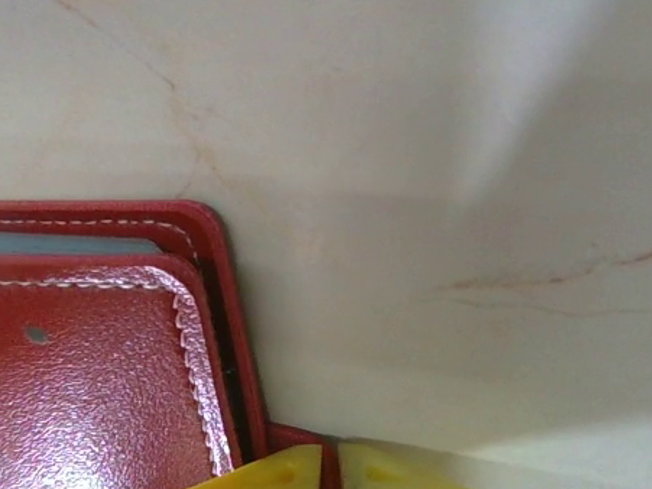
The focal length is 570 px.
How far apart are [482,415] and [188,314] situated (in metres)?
0.04

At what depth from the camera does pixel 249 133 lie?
7.4 cm

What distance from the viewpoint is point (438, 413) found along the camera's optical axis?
0.08m

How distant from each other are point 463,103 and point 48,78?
57mm

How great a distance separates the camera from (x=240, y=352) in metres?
0.08

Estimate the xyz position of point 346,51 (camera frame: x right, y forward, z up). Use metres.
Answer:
(0.002, 0.065, 0.022)

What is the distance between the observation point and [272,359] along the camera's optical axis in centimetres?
8.9

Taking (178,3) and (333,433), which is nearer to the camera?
(178,3)

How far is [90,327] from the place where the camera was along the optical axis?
7.8 centimetres

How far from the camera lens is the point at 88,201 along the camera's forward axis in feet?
0.28

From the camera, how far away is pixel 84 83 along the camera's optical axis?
7.8cm

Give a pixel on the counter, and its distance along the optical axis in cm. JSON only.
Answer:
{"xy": [515, 141], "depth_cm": 6.3}

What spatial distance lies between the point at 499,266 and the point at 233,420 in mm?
45

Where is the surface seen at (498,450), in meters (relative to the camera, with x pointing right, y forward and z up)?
(0.026, 0.083, -0.031)

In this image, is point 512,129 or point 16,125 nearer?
point 512,129

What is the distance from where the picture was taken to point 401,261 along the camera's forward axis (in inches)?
2.93

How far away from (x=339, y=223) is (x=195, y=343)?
25mm
